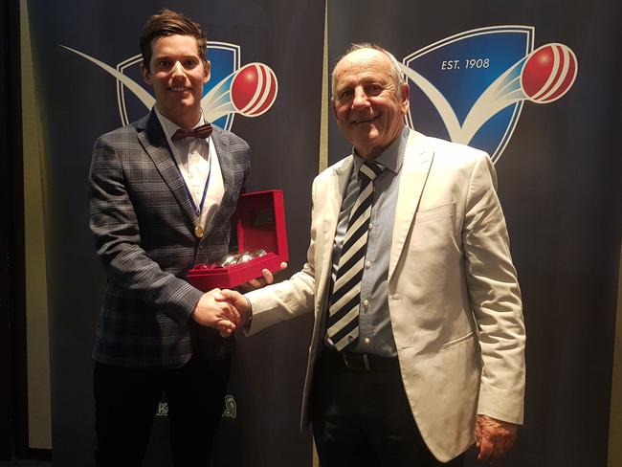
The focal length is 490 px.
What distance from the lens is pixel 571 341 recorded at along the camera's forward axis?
2.56 meters

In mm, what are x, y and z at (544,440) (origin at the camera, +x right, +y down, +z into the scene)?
(1248, 1105, 2627)

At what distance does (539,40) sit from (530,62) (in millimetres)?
110

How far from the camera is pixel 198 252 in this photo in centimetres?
202

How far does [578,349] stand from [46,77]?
3207 mm

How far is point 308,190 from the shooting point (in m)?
2.69

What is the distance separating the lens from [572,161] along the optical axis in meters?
2.48

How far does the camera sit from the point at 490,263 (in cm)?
162

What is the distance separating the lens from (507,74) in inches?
98.3

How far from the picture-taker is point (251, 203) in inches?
87.3

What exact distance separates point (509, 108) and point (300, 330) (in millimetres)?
1618

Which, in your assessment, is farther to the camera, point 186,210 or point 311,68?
point 311,68

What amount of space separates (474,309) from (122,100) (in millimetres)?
2144

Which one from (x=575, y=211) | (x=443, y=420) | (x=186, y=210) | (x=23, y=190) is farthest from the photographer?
(x=23, y=190)

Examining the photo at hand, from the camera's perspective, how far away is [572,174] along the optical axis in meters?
2.49

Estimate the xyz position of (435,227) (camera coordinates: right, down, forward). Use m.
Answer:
(0.41, -0.02, 1.64)

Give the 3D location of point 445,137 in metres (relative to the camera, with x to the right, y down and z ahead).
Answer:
(0.70, -0.50, 2.58)

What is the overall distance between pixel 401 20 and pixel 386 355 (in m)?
1.76

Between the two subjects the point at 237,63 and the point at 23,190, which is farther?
the point at 23,190

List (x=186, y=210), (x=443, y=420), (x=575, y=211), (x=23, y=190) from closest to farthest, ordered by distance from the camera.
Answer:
(x=443, y=420) → (x=186, y=210) → (x=575, y=211) → (x=23, y=190)

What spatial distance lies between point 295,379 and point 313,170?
1.18 meters

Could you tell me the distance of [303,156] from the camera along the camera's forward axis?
2.67m

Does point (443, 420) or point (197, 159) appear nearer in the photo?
point (443, 420)
